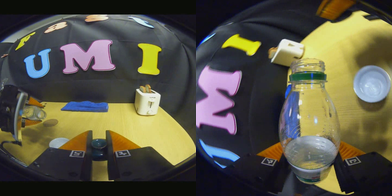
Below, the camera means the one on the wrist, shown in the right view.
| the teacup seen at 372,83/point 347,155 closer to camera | point 347,155 |
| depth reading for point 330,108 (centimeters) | 7.5 |
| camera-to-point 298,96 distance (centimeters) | 7.9 |
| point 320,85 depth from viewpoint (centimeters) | 7.9 |
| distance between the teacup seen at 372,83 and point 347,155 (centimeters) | 14.7 |
